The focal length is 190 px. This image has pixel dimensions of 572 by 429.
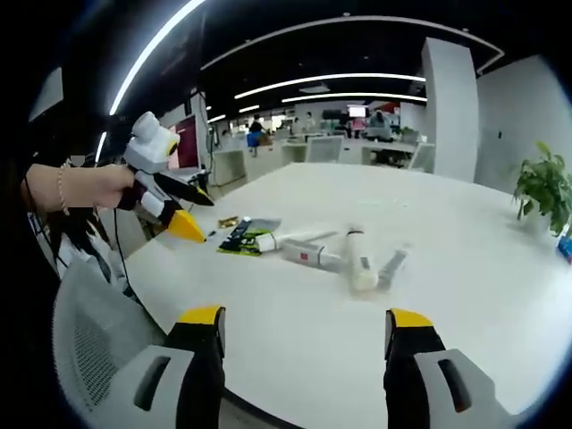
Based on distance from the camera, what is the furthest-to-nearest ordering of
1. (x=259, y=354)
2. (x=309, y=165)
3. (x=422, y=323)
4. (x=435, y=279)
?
(x=309, y=165) > (x=435, y=279) > (x=259, y=354) > (x=422, y=323)

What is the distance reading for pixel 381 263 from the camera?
332 mm

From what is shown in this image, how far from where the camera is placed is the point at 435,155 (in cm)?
210.2

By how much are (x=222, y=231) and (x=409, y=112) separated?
6532 mm

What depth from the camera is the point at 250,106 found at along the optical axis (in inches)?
195.03

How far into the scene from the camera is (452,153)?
1931 mm

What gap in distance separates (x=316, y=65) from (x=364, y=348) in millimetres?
5058

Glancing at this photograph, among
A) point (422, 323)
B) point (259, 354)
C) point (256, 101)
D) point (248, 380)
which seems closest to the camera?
point (422, 323)

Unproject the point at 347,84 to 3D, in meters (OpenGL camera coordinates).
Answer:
(1.514, 4.283, -4.513)

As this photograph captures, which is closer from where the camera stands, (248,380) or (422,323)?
(422,323)

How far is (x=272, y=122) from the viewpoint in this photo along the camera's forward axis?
525.1 cm

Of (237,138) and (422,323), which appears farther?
(237,138)

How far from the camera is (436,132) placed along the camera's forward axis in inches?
76.40

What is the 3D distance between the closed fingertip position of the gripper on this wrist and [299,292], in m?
0.18

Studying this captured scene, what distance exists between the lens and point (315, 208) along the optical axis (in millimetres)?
573

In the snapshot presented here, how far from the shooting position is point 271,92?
4.73 metres

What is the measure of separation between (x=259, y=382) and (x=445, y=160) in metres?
3.13

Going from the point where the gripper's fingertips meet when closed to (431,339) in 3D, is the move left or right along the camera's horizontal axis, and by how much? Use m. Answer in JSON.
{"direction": "right", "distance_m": 0.050}

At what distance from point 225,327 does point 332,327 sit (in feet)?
0.51

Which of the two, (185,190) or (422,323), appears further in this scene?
(185,190)

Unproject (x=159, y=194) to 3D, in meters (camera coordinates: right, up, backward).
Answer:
(-0.172, 0.036, -0.186)

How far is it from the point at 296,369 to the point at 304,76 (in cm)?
559.4

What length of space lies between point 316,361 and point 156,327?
27.0 centimetres

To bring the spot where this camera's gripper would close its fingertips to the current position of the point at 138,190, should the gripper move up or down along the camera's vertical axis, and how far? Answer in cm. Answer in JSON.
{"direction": "up", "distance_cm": 9.7}

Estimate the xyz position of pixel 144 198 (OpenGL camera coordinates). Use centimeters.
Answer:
(-18.5, 2.9, -17.0)

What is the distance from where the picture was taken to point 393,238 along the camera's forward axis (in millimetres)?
398

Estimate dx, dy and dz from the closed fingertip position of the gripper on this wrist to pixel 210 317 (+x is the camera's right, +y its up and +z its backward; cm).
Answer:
(-5.8, 0.5, 4.4)
